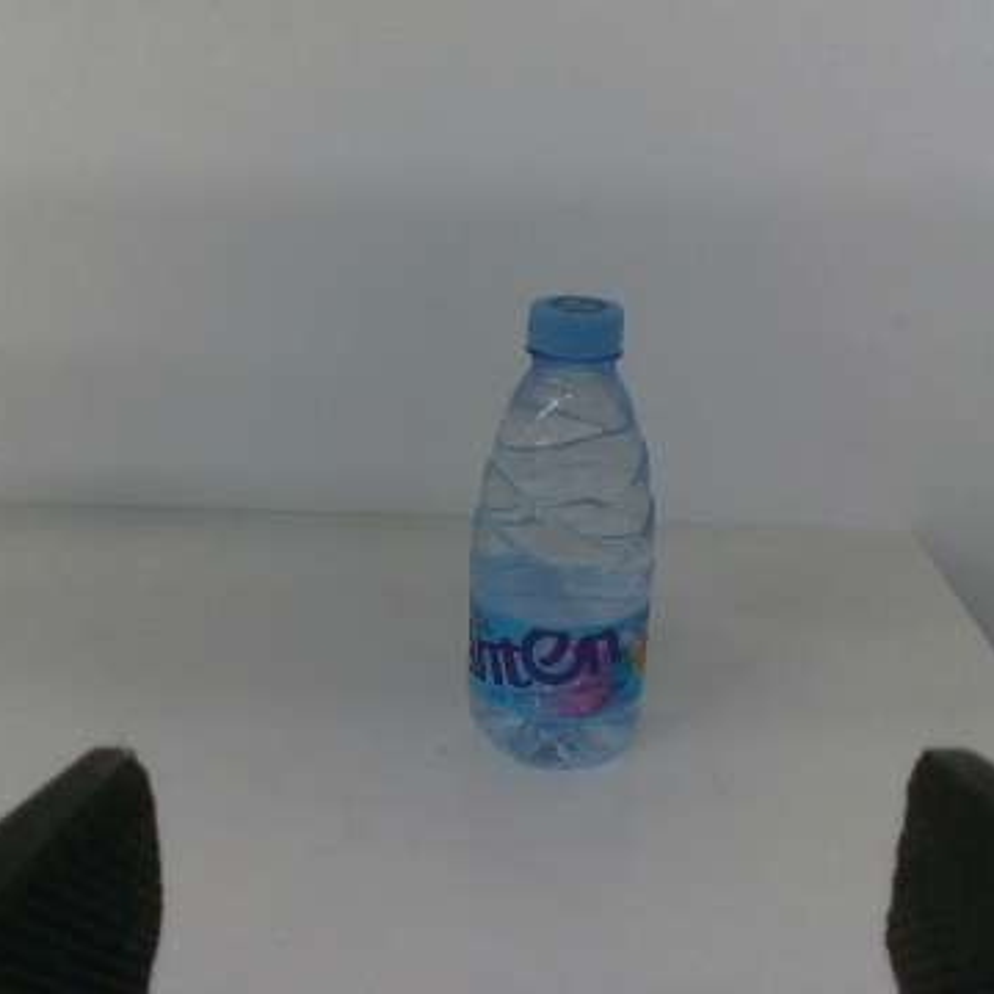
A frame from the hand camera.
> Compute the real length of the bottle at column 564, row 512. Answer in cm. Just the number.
16.9
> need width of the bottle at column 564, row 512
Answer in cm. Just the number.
6.2
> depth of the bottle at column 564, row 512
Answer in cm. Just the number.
42.8
